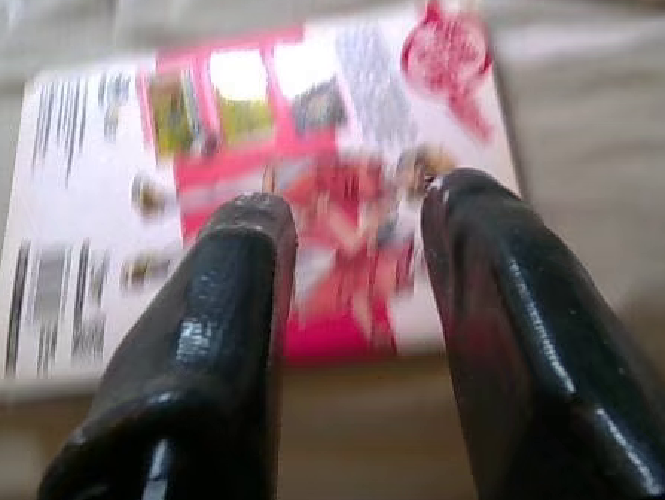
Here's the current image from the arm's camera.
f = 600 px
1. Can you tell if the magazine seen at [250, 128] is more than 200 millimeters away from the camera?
Yep.
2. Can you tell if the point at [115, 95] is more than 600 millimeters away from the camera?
Nope.
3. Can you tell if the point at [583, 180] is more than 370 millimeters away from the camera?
Nope.
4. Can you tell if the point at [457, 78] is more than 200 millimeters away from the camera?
Yep.
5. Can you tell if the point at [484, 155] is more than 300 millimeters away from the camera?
Nope.
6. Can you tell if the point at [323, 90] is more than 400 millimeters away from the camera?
Nope.
